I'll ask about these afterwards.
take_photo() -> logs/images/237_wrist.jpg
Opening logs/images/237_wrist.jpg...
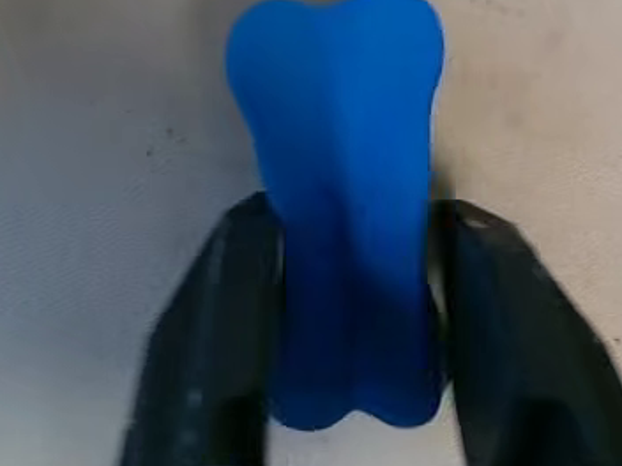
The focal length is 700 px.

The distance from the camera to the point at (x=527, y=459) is 7.9 cm.
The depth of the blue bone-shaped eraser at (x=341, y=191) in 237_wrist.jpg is 9.9 cm.
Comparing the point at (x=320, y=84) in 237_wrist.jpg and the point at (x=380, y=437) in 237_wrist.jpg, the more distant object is the point at (x=380, y=437) in 237_wrist.jpg.
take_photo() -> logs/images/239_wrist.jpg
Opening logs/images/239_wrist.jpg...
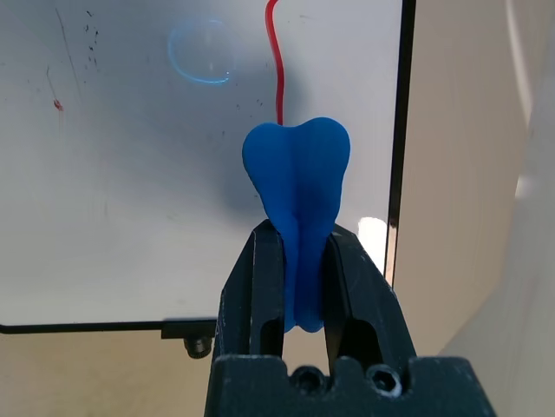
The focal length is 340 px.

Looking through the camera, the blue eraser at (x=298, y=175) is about 10.4 cm away.
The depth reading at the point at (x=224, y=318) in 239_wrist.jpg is 8.0 cm.
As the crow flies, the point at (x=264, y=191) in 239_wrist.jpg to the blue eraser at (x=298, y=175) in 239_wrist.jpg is 1.1 cm.
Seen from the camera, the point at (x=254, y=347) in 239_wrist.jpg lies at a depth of 7.2 cm.
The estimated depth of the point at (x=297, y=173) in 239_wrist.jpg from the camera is 10.4 cm.
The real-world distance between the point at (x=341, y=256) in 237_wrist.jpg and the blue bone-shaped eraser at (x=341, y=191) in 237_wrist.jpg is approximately 1.0 cm.
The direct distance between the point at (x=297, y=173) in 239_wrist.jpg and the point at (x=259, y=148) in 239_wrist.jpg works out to 1.4 cm.
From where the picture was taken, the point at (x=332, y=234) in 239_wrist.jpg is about 10.6 cm away.
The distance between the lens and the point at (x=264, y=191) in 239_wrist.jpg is 10.4 cm.
